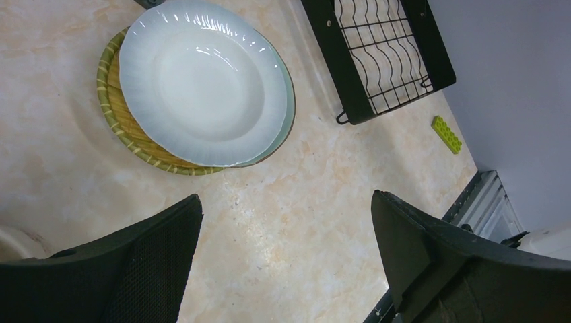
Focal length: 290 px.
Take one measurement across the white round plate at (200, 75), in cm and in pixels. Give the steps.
True span ≈ 18.1 cm
Edge pixels: (128, 30), (276, 136)
Span in the image = √((276 - 128)² + (136 - 30)²) = 182 px
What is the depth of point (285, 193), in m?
0.410
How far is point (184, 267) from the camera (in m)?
0.122
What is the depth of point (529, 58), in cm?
59.2
